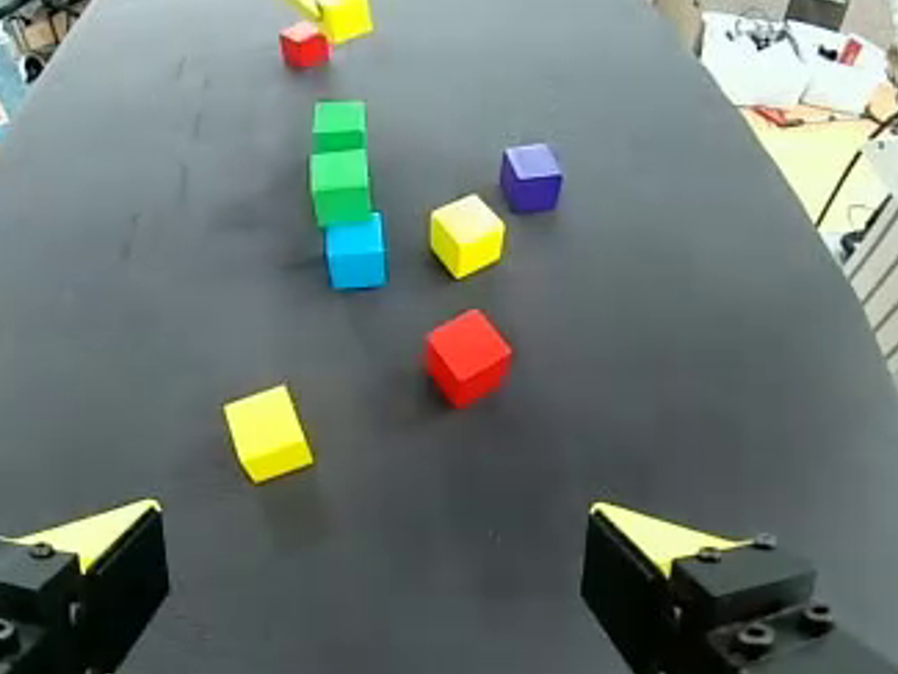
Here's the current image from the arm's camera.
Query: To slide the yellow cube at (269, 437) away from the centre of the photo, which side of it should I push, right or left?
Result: right
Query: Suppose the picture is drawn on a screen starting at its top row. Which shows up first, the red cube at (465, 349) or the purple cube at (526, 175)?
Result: the purple cube
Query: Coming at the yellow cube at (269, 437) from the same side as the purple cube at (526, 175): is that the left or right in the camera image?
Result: right
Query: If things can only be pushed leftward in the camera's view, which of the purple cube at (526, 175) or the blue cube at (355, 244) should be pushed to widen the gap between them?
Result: the blue cube
